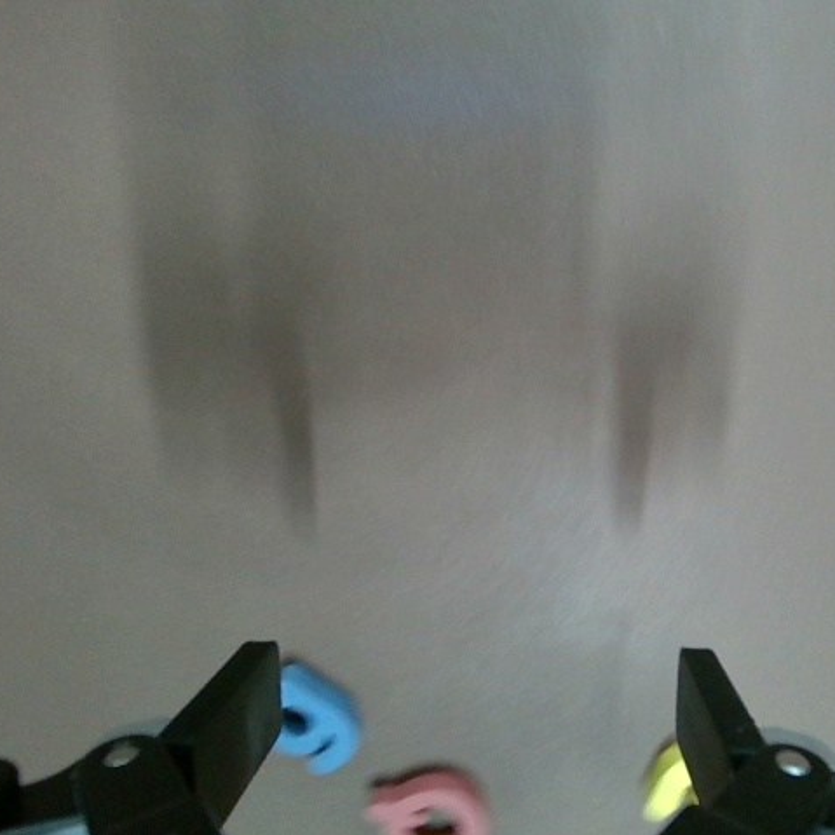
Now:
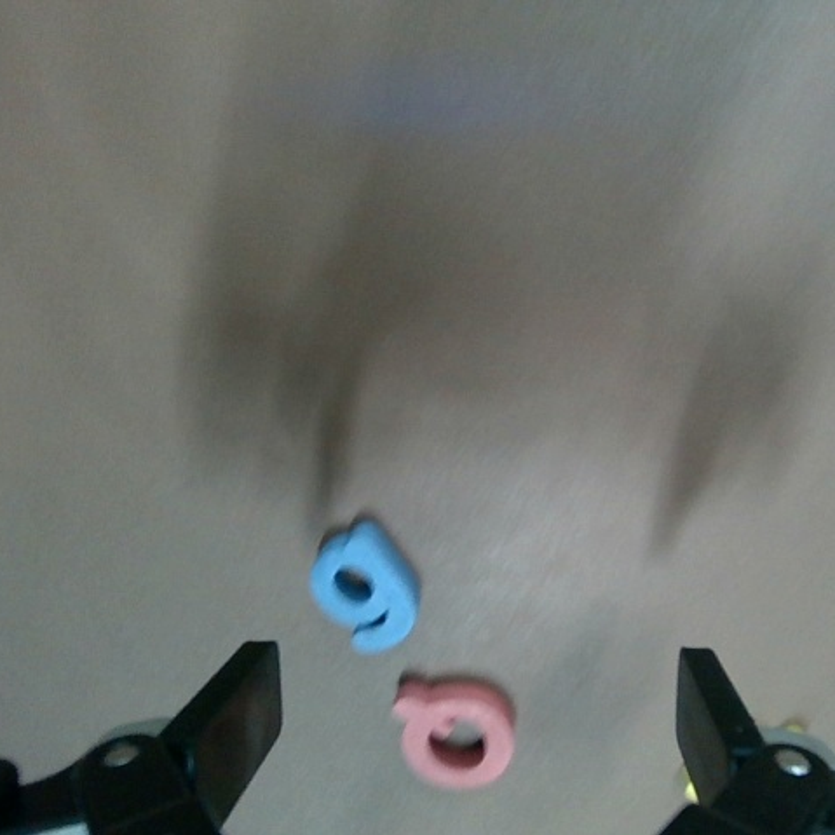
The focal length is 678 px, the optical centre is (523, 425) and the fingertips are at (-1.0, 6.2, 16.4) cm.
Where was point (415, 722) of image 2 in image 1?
[389, 819]
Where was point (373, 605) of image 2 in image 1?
[316, 733]
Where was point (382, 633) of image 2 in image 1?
[333, 754]
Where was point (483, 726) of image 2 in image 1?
[453, 811]
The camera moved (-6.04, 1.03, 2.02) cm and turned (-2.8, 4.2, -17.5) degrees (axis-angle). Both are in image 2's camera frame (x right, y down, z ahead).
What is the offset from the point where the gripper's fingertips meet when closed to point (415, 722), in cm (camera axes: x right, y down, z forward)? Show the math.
Same point in image 1: (389, 819)
Lens distortion: small
Corrected for the turn = (389, 819) rotated by (2.8, -4.2, 17.5) degrees = (233, 720)
Parallax in x = 233 - 415 = -182 px
Pixels from centre = 233 - 523 = -290 px
Depth = (focal length * move right - pixels from centre * move ahead) / parallax = (678 * (-6.04) - (-290) * 2.02) / (-182) = (-4095.12 - (-585.8)) / (-182) = -3509.32 / (-182) = 19.3 cm
Right of the camera = (x - centre x) * depth / focal length = (415 - 523) * 19.3 / 678 = -3.1 cm
Down from the camera = (y - centre y) * depth / focal length = (722 - 425) * 19.3 / 678 = 8.5 cm
Offset = (right, down, depth) - fingertips = (-3.1, 8.5, 19.3) - (-1.0, 6.2, 16.4) = (-2.1, 2.3, 2.9) cm
Between the fingers? no
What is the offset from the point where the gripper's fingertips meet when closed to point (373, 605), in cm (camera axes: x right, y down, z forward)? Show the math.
Same point in image 1: (316, 733)
Lens distortion: small
Corrected for the turn = (316, 733) rotated by (2.8, -4.2, 17.5) degrees = (185, 619)
Parallax in x = 185 - 373 = -188 px
Pixels from centre = 185 - 523 = -338 px
Depth = (focal length * move right - pixels from centre * move ahead) / parallax = (678 * (-6.04) - (-338) * 2.02) / (-188) = (-4095.12 - (-682.76)) / (-188) = -3412.36 / (-188) = 18.2 cm
Right of the camera = (x - centre x) * depth / focal length = (373 - 523) * 18.2 / 678 = -4.0 cm
Down from the camera = (y - centre y) * depth / focal length = (605 - 425) * 18.2 / 678 = 4.8 cm
Offset = (right, down, depth) - fingertips = (-4.0, 4.8, 18.2) - (-1.0, 6.2, 16.4) = (-3.0, -1.4, 1.8) cm
Between the fingers? no
